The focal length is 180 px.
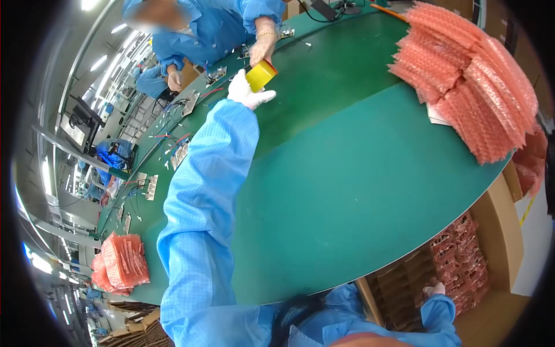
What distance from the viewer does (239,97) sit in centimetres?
34.1

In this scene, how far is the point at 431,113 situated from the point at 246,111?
1.377 ft

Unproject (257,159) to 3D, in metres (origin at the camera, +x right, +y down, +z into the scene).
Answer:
(-0.080, -0.040, 0.457)

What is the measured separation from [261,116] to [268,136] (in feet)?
0.343

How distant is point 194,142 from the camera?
0.290 meters

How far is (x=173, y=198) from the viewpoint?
0.217 m

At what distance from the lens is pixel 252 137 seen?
0.338 meters

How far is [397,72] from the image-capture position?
0.337 meters

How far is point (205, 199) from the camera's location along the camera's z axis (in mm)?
260

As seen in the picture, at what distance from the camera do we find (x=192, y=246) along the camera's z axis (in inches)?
7.65

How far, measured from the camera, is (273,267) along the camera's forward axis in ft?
1.166

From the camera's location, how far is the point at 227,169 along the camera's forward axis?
31.5 cm

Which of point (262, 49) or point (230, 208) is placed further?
point (262, 49)

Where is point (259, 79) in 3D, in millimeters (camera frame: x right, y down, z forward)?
(-72, -240, 400)

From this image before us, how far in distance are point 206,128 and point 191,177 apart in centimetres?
9.7

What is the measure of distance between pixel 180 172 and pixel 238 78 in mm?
265

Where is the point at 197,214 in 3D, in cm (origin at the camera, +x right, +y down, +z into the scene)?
(-12.7, 5.7, 22.3)

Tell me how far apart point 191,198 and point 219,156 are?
0.294 feet

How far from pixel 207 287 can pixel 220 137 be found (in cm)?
24.0
